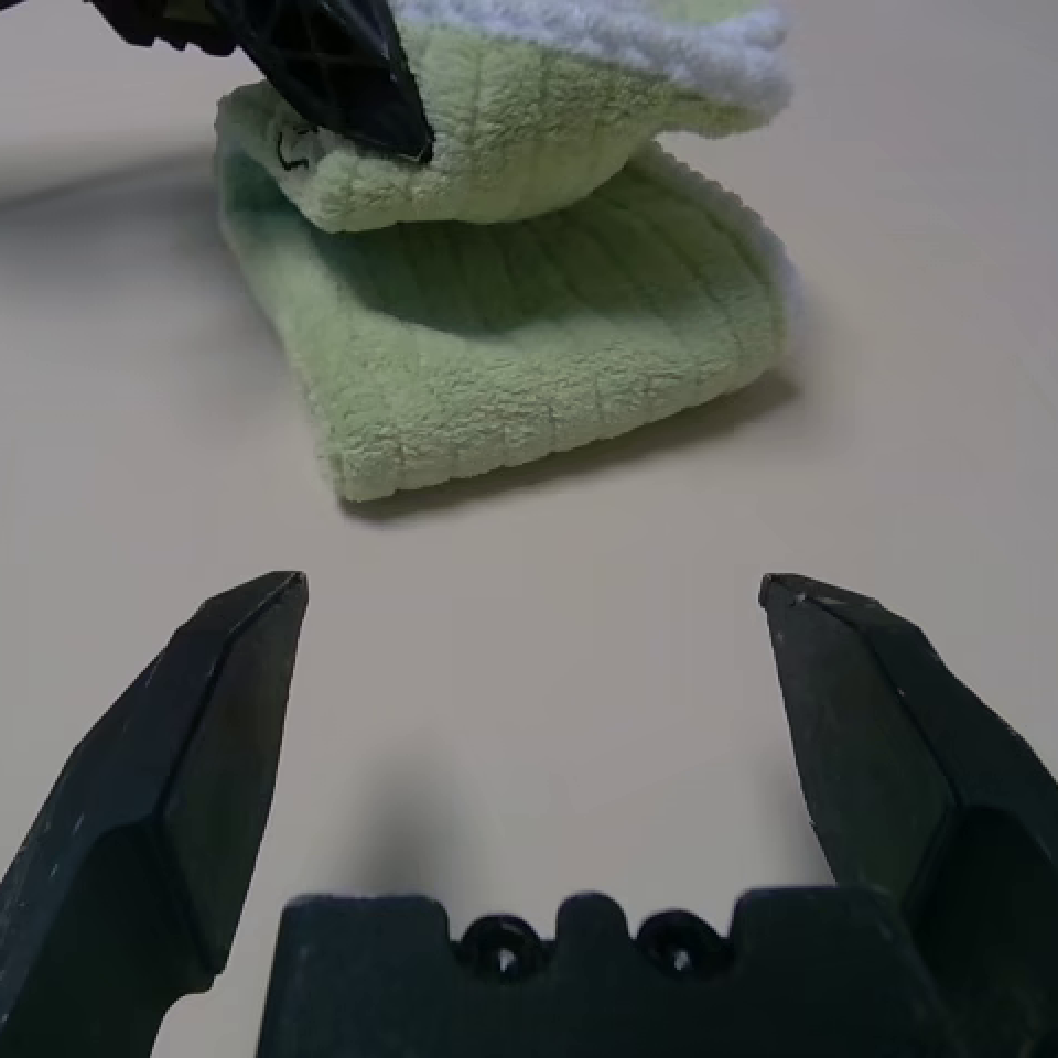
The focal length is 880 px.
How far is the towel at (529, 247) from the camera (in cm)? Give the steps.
Actual span ≈ 14.7 cm
Opposite edges: (235, 251), (779, 245)
Apparent span = √((779 - 235)² + (251 - 245)²) = 544 px
Distance from the camera = focal length · actual span / apparent span = 880 · 14.7 / 544 = 23.8 cm
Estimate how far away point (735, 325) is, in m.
0.209
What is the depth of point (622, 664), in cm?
17.2
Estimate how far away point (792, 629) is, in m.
0.109
